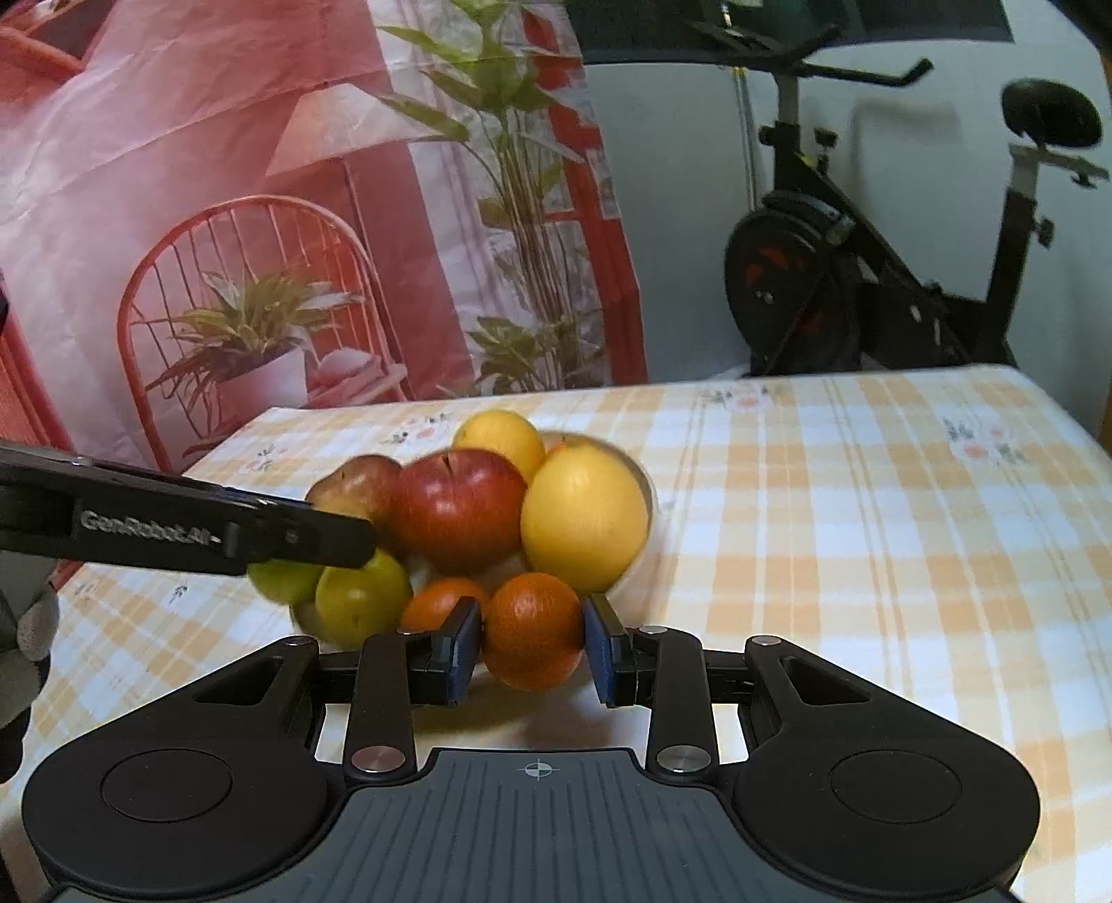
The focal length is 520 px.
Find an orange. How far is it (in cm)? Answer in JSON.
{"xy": [534, 629], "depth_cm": 13.4}
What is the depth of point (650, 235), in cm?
128.3
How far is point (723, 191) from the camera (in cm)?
127.6
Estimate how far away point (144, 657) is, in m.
0.268
